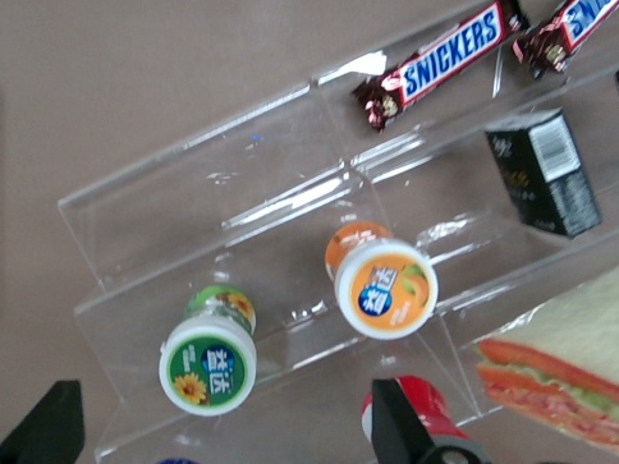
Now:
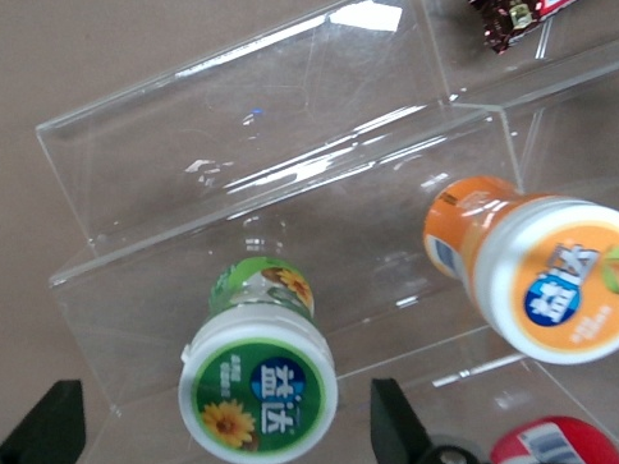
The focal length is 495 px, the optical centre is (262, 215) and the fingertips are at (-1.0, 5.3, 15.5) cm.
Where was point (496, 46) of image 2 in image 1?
[378, 127]
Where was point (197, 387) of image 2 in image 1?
[170, 367]
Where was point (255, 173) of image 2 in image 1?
[217, 225]
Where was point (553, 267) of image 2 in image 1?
[372, 281]
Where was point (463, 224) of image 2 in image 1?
[339, 256]
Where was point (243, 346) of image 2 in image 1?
[195, 339]
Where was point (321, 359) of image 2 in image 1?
[242, 344]
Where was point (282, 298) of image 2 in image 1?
[225, 311]
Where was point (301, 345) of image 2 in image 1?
[229, 337]
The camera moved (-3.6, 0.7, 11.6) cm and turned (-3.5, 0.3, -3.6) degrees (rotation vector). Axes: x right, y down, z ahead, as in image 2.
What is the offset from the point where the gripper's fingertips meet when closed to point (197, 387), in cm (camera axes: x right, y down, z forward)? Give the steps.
Match in image 1: (170, 367)
Lens distortion: small
Corrected for the turn = (170, 367) rotated by (3.5, -0.3, 3.6) degrees = (161, 329)
Parallax in y = 329 − 387 = -58 px
Pixels from centre = 329 − 215 = 114 px
Depth = (focal length × move down − pixels from centre × move ahead) ÷ parallax = (495 × 0.7 − 114 × 11.6) ÷ (-58) = (346.5 − 1322.4) ÷ (-58) = -975.9 ÷ (-58) = 16.8 cm
Right of the camera = (x − centre x) × depth ÷ focal length = (197 − 262) × 16.8 ÷ 495 = -2.2 cm
Down from the camera = (y − centre y) × depth ÷ focal length = (387 − 215) × 16.8 ÷ 495 = 5.8 cm
From the fingertips = (right, down, depth) − fingertips = (-2.2, 5.8, 16.8) − (-1.0, 5.3, 15.5) = (-1.2, 0.5, 1.3) cm
If I closed now, would that point be between the fingertips? maybe
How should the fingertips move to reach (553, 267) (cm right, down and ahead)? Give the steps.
Match in image 1: (372, 281)
Lens distortion: small
Corrected for the turn = (372, 281) rotated by (3.5, -0.3, 3.6) degrees = (365, 257)
Parallax in x = 365 − 553 = -188 px
Pixels from centre = 365 − 262 = 103 px
Depth = (focal length × move right − pixels from centre × move ahead) ÷ parallax = (495 × (-3.6) − 103 × 11.6) ÷ (-188) = (-1782 − 1194.8) ÷ (-188) = -2976.8 ÷ (-188) = 15.8 cm
Right of the camera = (x − centre x) × depth ÷ focal length = (553 − 262) × 15.8 ÷ 495 = 9.3 cm
Down from the camera = (y − centre y) × depth ÷ focal length = (267 − 215) × 15.8 ÷ 495 = 1.7 cm
From the fingertips = (right, down, depth) − fingertips = (9.3, 1.7, 15.8) − (-1.0, 5.3, 15.5) = (10.3, -3.6, 0.3) cm
If I closed now, would that point be between the fingertips? no
